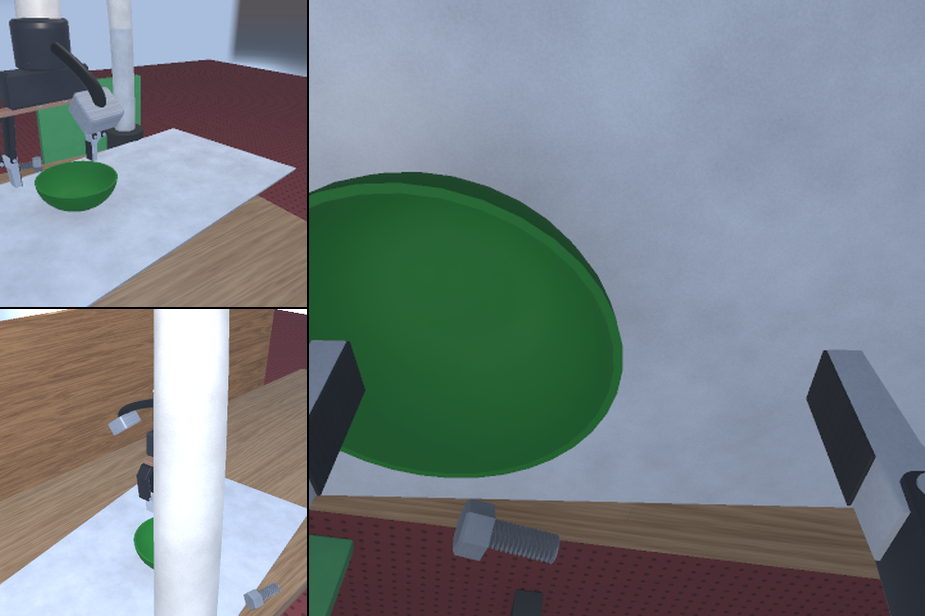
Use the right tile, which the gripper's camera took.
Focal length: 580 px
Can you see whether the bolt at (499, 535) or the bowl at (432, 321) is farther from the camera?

bolt

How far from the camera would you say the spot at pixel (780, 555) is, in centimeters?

35.2

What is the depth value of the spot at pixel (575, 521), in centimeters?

32.9

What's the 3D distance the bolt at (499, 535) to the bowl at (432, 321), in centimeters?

13.8

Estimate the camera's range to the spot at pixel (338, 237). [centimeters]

19.4

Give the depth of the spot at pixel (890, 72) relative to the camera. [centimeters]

17.8

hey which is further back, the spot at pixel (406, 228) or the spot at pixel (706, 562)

spot at pixel (706, 562)

